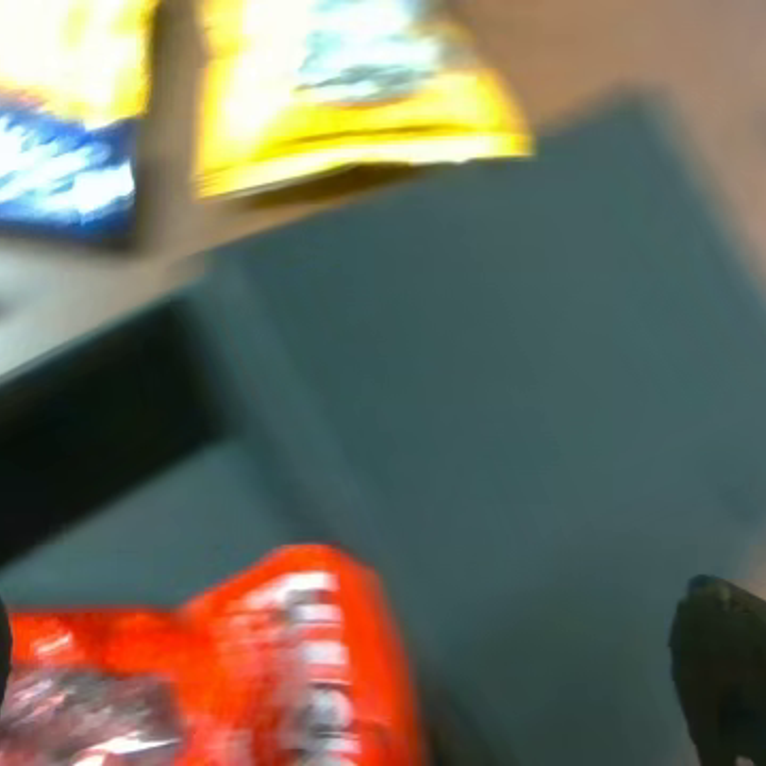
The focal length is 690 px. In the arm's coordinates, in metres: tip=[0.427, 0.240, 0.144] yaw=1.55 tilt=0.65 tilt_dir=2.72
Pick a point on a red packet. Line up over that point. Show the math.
Red packet: pixel (237, 664)
Spot straight below the gripper: (212, 550)
Offset right in the image ≈ 0.003 m
Offset up in the image ≈ -0.028 m
Image right, in the arm's axes = (cos(yaw), sin(yaw)) = (cos(1.55), sin(1.55)) = (0.021, 1.000)
Image up, in the arm's axes = (-sin(yaw), cos(yaw)) = (-1.000, 0.021)
Move = offset right × image right + offset up × image up = 0.003 × (0.021, 1.000) + (-0.028) × (-1.000, 0.021) = (0.028, 0.002) m
Goal = tip + move = (0.427, 0.240) + (0.028, 0.002) = (0.455, 0.242) m
Distance to move = √(0.028² + 0.002²) = 0.028 m
Lined up before the move (within 0.02 m)? 0.028 ≥ 0.02, so no
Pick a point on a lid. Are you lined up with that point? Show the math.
Lid: pixel (564, 352)
Spot straight below the gripper: (212, 550)
Offset right in the image ≈ 0.139 m
Offset up in the image ≈ 0.077 m
Image right, in the arm's axes = (cos(yaw), sin(yaw)) = (cos(1.55), sin(1.55)) = (0.021, 1.000)
Image up, in the arm's axes = (-sin(yaw), cos(yaw)) = (-1.000, 0.021)
Move = offset right × image right + offset up × image up = 0.139 × (0.021, 1.000) + 0.077 × (-1.000, 0.021) = (-0.074, 0.141) m
Goal = tip + move = (0.427, 0.240) + (-0.074, 0.141) = (0.353, 0.381) m
Distance to move = √((-0.074)² + 0.141²) = 0.159 m
Lined up (within 0.02 m)? 0.159 ≥ 0.02, so no
